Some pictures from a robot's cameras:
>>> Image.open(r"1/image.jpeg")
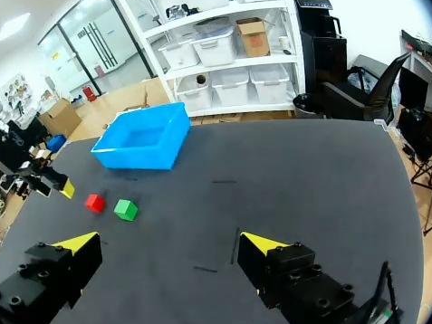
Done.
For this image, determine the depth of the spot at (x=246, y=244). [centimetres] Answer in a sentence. I'd say 10.3 cm.
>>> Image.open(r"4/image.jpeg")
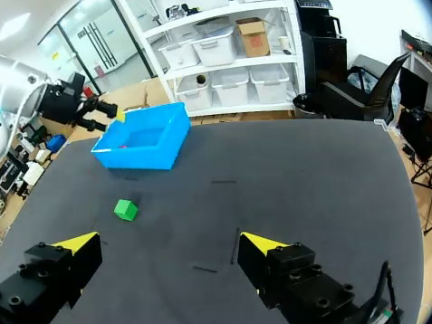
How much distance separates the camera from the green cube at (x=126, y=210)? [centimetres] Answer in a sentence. It's roughly 31.8 cm from the lens.
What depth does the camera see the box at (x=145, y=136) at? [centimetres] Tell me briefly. Maybe 52.3 cm.
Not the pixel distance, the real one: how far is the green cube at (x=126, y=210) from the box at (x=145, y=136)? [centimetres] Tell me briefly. Around 26.4 cm, point to point.
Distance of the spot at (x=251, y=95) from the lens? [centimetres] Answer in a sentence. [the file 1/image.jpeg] I'd estimate 151.9 cm.
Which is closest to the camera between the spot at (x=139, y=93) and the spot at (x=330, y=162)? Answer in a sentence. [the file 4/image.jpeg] That's the spot at (x=330, y=162).
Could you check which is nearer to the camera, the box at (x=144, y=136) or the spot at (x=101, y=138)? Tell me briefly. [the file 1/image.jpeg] The spot at (x=101, y=138), I think.
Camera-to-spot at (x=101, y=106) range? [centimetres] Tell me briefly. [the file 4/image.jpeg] Close to 32.0 cm.
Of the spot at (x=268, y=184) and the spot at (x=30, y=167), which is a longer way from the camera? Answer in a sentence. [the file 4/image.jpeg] The spot at (x=30, y=167) is more distant.
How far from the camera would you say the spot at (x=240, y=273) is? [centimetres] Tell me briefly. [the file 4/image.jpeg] Maybe 23.1 cm.
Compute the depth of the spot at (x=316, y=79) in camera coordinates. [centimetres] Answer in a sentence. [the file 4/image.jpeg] It's 127.6 cm away.
